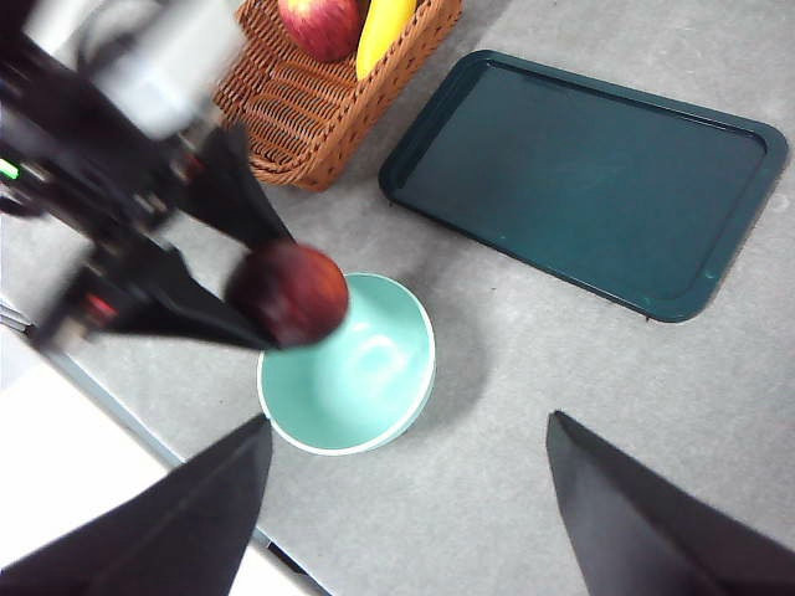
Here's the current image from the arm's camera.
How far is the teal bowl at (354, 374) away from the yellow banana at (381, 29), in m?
I get 0.288m.
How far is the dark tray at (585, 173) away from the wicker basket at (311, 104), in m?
I get 0.263m.
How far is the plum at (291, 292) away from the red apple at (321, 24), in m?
I get 0.331m.
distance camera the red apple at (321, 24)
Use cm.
The depth is 49.2cm.
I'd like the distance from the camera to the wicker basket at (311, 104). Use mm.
Its depth is about 526mm.
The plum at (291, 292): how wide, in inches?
Somewhere near 2.1in.
